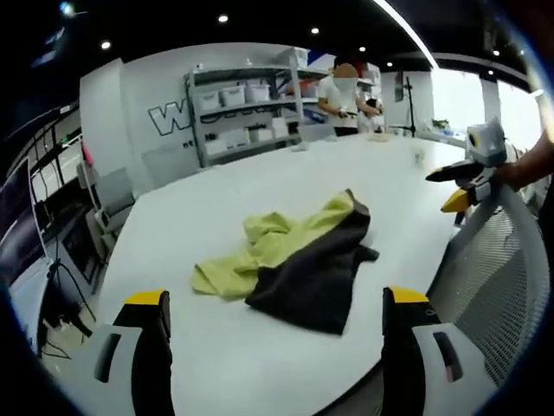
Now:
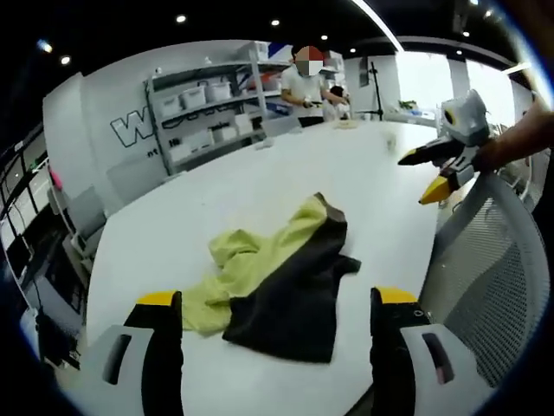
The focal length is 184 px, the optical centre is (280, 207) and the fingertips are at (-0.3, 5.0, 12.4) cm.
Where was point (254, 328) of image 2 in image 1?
[276, 296]
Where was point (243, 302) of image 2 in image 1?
[270, 272]
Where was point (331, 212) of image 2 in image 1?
[358, 206]
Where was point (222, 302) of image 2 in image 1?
[250, 270]
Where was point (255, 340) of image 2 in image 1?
[275, 307]
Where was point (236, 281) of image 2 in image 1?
[264, 255]
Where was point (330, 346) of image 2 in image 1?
[343, 319]
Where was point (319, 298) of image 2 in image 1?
[339, 276]
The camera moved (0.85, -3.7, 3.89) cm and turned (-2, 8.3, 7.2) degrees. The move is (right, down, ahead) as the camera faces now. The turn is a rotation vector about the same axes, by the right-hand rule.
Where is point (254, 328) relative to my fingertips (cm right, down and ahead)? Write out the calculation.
In image 1: (276, 296)
Lens distortion: too large to triangulate
Depth: about 18.3 cm
Right of the camera: about -3.0 cm
Down from the camera: about 14.3 cm
From the fingertips = (right, down, depth) - fingertips = (-3.0, 14.3, 18.3) - (-0.3, 5.0, 12.4) = (-2.7, 9.3, 5.9) cm
Between the fingers? no
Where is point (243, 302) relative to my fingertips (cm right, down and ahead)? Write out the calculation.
In image 1: (270, 272)
Lens distortion: too large to triangulate
Depth: about 21.7 cm
Right of the camera: about -4.8 cm
Down from the camera: about 12.5 cm
From the fingertips = (right, down, depth) - fingertips = (-4.8, 12.5, 21.7) - (-0.3, 5.0, 12.4) = (-4.5, 7.5, 9.3) cm
Between the fingers? no
